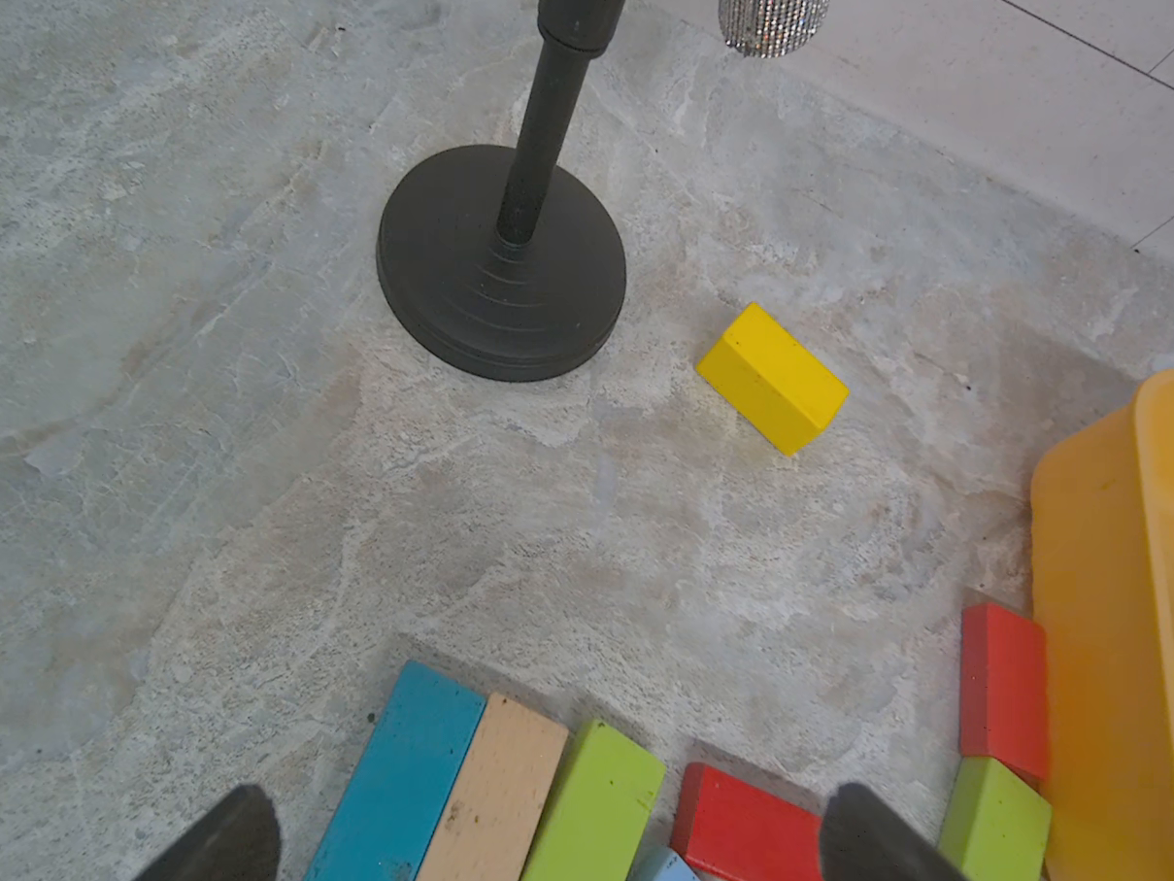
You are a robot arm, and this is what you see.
Q1. The yellow block at [756, 365] — how long is it in inches?
A1. The estimate for the length of the yellow block at [756, 365] is 2.2 inches.

Q2. Looking at this photo, what's the depth of the yellow block at [756, 365] in inches?
A2. The z-distance from the camera to the yellow block at [756, 365] is 10.8 inches.

Q3. Estimate how far the microphone stand at [497, 235] lies from the red block at [744, 834] in the physical scene. (Unit: inches)
A3. The distance separating the red block at [744, 834] and the microphone stand at [497, 235] is roughly 8.9 inches.

Q4. Seen from the camera, which is farther off, the microphone stand at [497, 235] or the red block at [744, 834]?
A4. Checking the microphone stand at [497, 235] against the red block at [744, 834], the farther from the camera turns out to be the microphone stand.

